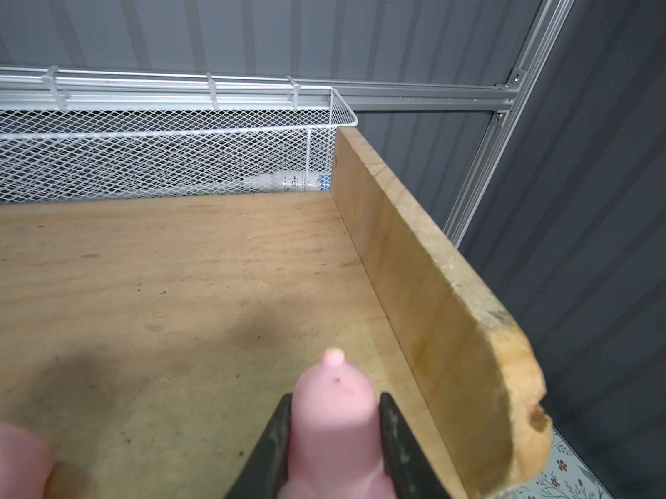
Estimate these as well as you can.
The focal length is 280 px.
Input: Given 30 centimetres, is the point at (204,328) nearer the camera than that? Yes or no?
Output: yes
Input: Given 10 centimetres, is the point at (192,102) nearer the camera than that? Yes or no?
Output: no
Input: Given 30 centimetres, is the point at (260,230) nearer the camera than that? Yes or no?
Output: yes
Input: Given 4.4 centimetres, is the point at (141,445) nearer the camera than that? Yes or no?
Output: no
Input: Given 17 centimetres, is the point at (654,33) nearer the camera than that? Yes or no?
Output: no
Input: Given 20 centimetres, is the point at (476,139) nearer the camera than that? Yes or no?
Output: no
